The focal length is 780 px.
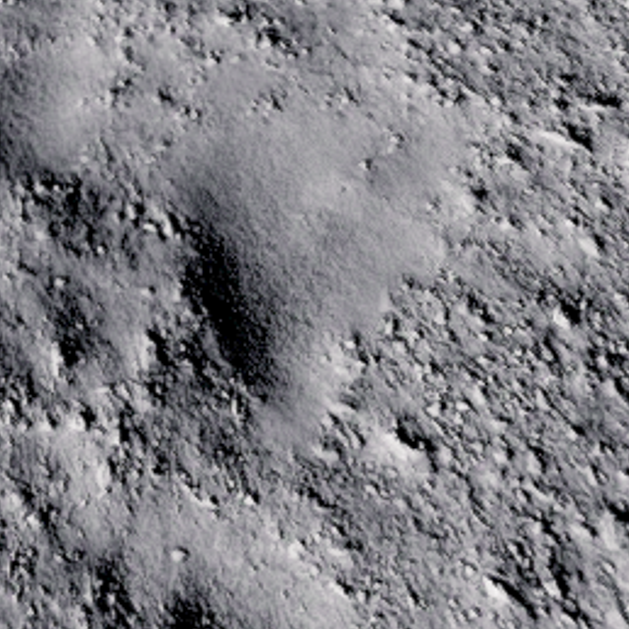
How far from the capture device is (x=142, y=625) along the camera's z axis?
3.14 metres

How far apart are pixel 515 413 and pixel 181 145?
6.28 ft

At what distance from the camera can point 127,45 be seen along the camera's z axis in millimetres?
4087

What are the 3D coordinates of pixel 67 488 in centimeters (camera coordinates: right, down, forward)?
(-106, 73, 329)

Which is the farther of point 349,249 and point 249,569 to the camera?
point 349,249

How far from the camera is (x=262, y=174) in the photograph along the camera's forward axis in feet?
12.5

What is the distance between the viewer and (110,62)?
4047 millimetres

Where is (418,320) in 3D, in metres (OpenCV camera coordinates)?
(0.40, 0.00, 3.56)

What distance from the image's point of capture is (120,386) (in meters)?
3.44

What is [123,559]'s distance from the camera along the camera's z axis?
10.5ft

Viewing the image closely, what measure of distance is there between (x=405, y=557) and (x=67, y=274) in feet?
6.10

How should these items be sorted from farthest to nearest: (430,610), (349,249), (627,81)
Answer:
(627,81) > (349,249) > (430,610)

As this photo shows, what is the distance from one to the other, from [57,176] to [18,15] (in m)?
1.20

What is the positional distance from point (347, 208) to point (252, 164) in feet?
1.68

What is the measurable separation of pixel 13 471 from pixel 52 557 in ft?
1.27

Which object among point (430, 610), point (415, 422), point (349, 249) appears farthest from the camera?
point (349, 249)

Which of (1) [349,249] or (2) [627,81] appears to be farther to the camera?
(2) [627,81]

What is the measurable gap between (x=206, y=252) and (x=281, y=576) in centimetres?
139

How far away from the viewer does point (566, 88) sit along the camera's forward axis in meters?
3.95

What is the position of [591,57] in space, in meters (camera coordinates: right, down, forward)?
(1.29, -1.27, 4.01)

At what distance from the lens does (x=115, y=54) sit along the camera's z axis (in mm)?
4065

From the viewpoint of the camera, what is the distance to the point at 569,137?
3.86 meters

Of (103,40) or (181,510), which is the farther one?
(103,40)
